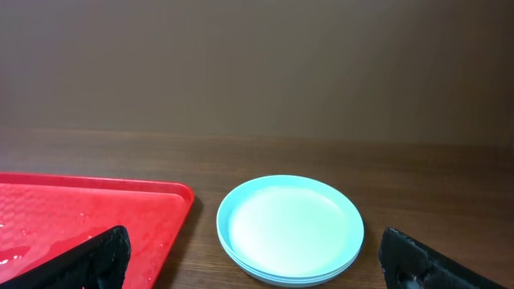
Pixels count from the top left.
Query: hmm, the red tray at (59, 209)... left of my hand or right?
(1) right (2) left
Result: 2
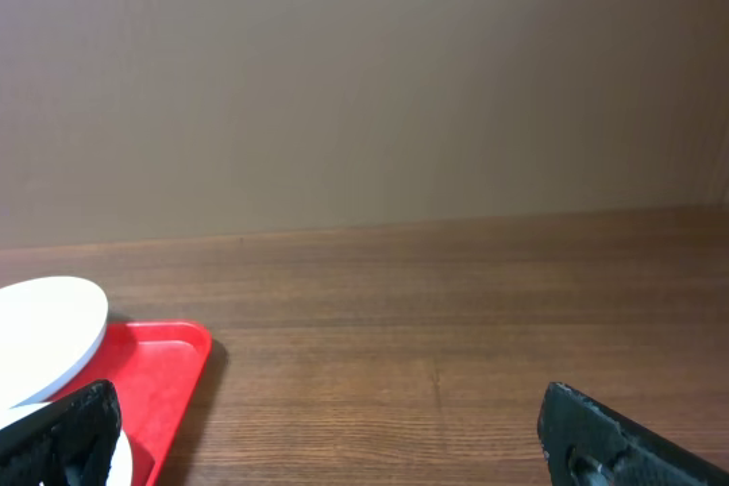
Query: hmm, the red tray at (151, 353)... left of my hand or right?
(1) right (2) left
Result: 2
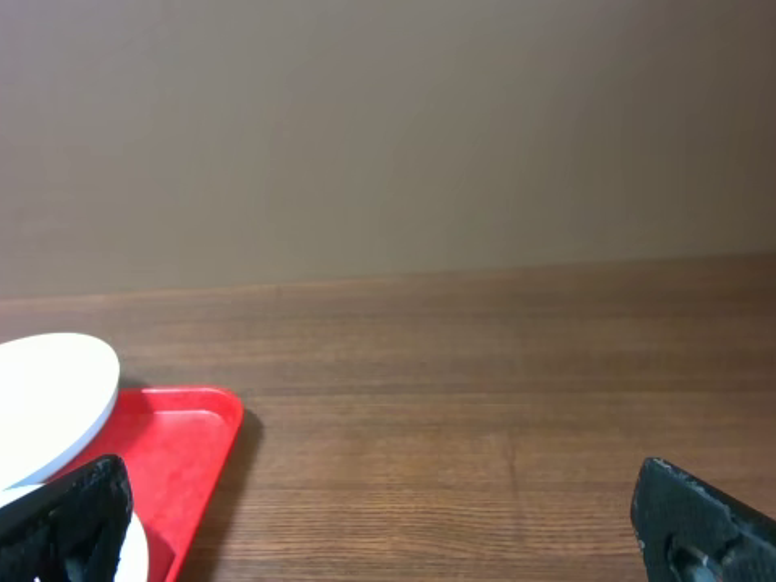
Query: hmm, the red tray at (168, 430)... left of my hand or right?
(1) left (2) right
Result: 1
